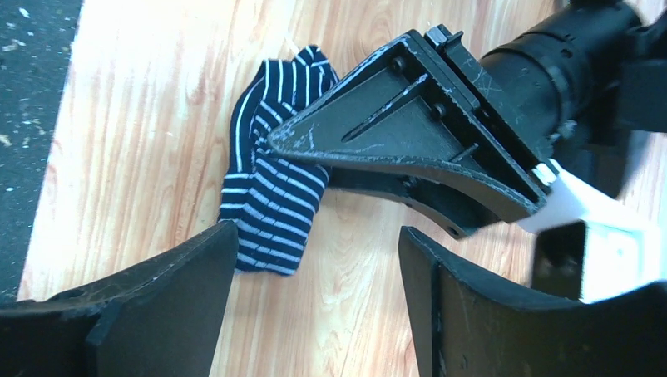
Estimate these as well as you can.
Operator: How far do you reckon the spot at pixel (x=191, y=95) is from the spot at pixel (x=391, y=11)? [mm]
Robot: 155mm
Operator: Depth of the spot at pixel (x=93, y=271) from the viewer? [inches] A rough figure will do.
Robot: 7in
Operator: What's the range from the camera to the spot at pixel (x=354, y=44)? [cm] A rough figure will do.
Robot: 24cm
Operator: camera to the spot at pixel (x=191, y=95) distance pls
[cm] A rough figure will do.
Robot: 19cm
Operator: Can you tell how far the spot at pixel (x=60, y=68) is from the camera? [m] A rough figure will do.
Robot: 0.18m
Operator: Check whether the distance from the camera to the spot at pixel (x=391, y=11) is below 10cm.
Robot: no
